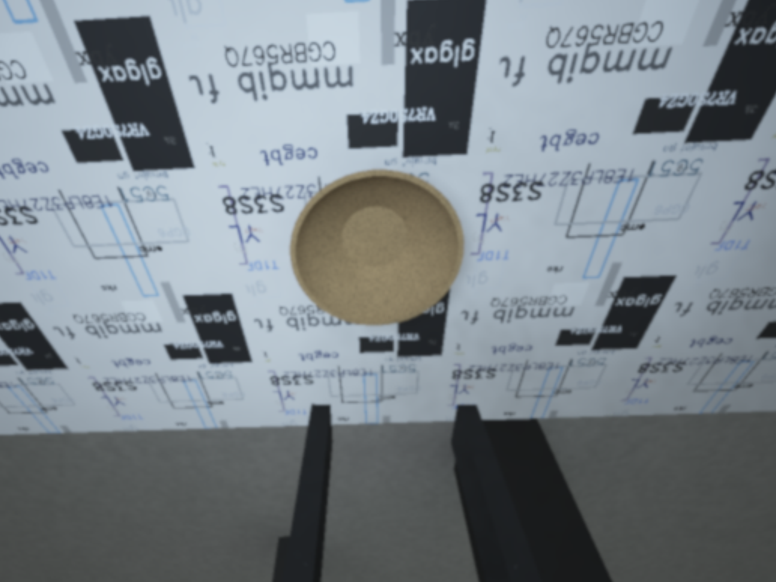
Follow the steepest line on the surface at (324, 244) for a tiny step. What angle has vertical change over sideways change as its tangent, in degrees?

41 deg.

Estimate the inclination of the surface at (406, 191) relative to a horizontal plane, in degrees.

46 deg.

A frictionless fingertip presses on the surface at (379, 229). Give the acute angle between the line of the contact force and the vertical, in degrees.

0 deg.

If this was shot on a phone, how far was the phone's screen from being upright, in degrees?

56 deg.

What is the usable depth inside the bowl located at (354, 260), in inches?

1.4 in.

